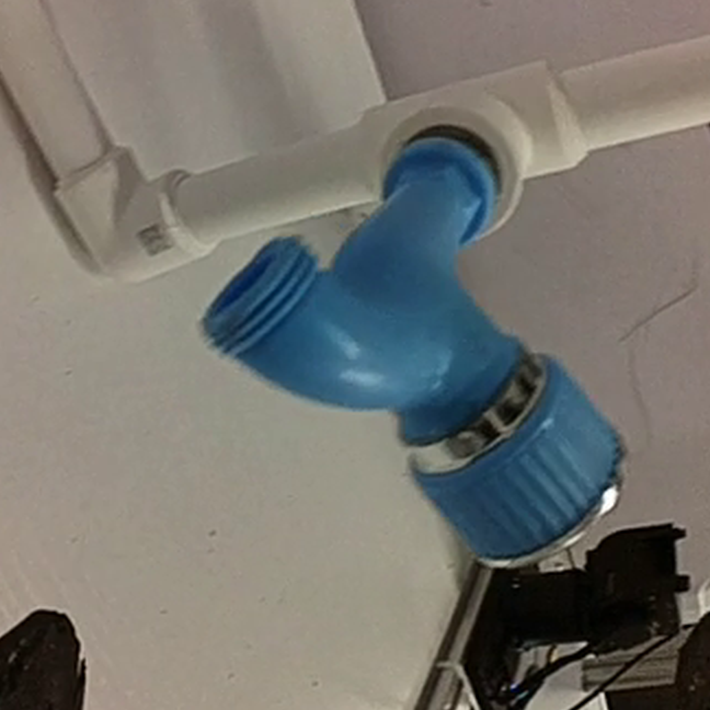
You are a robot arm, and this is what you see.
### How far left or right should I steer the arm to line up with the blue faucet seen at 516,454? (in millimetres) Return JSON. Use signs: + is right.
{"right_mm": 22}

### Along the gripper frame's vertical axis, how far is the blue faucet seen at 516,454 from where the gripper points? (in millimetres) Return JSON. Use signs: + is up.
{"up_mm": 5}

